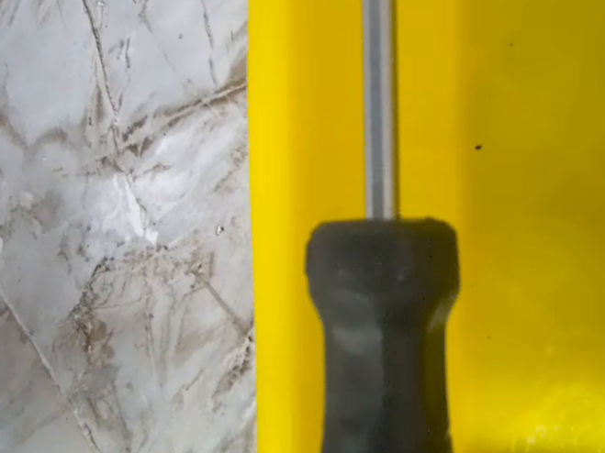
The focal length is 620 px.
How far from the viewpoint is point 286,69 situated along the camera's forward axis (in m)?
0.115

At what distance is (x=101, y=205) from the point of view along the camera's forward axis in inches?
10.47

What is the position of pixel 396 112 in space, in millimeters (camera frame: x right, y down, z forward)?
(13, -15, 83)

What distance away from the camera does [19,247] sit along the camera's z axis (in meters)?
0.307

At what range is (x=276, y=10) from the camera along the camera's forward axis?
0.114 meters

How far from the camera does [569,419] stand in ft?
0.466

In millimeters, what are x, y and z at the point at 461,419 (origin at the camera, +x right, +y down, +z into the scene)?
(43, 48, 161)

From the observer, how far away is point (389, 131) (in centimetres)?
8.3

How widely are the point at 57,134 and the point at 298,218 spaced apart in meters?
0.199

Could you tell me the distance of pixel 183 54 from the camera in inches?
9.10

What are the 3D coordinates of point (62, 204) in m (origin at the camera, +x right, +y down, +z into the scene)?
(-0.099, -0.009, 0.284)

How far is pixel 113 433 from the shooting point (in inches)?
10.53

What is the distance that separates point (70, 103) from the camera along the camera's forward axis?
0.277 meters

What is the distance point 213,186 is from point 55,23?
0.379ft
